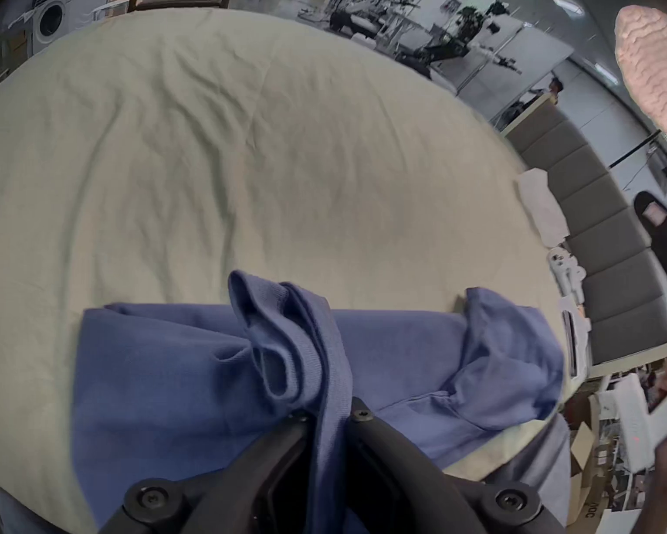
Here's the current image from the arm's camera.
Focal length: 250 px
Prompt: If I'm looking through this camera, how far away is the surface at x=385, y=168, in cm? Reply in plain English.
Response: Along the camera's viewing axis, the surface at x=385, y=168 is 28.7 centimetres out.

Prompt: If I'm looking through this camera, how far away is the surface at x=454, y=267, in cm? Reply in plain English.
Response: Along the camera's viewing axis, the surface at x=454, y=267 is 26.4 centimetres out.

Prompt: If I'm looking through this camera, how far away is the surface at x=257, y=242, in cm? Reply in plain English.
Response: Along the camera's viewing axis, the surface at x=257, y=242 is 17.5 centimetres out.

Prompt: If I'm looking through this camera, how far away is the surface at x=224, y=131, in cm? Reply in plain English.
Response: Along the camera's viewing axis, the surface at x=224, y=131 is 20.8 centimetres out.

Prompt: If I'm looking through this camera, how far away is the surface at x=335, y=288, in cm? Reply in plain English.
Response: Along the camera's viewing axis, the surface at x=335, y=288 is 18.5 centimetres out.

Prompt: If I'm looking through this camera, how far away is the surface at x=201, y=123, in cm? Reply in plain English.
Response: Along the camera's viewing axis, the surface at x=201, y=123 is 20.1 centimetres out.

